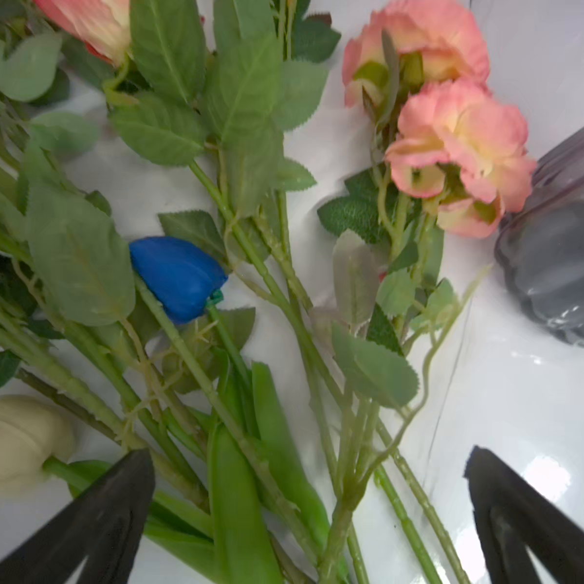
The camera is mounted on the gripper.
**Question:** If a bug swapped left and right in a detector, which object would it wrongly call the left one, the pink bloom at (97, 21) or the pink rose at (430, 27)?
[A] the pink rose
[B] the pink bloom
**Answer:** A

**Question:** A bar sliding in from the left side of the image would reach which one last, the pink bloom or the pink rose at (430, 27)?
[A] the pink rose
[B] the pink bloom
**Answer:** A

